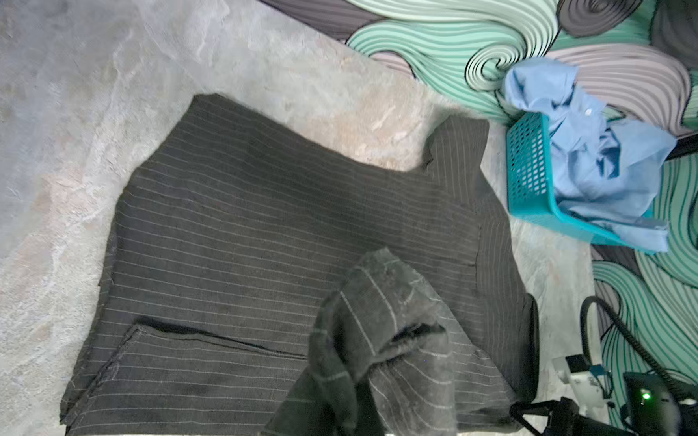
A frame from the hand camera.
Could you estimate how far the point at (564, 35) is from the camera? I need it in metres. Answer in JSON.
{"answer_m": 0.469}
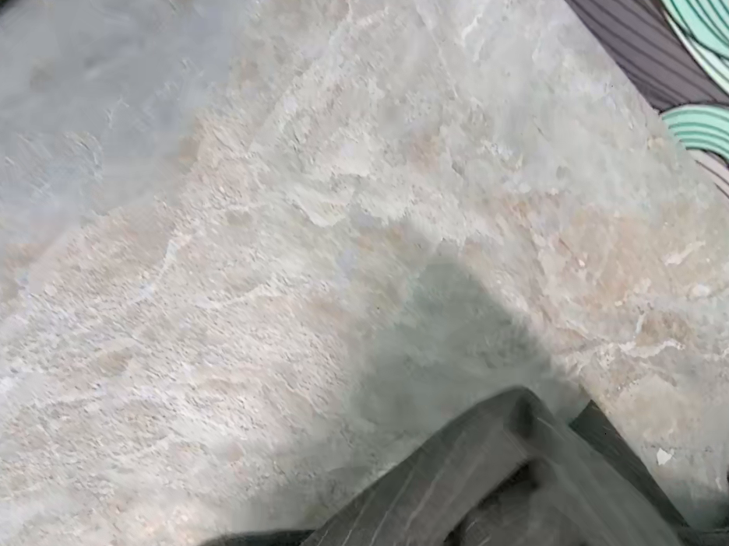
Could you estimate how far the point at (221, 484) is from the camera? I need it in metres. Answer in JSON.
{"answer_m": 0.318}
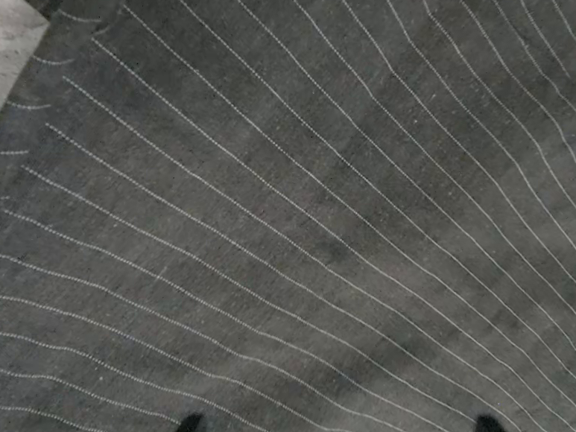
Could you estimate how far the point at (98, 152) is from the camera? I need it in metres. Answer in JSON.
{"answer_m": 0.151}
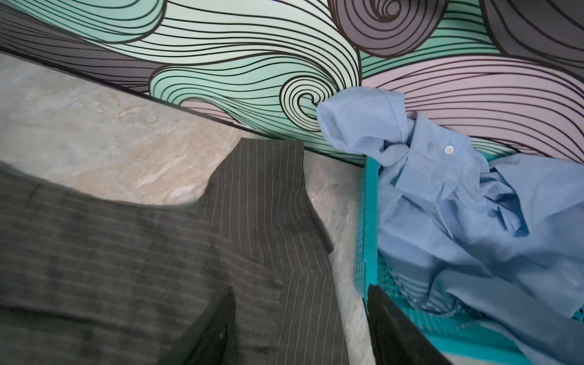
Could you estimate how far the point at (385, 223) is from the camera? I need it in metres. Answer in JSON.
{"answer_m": 0.305}
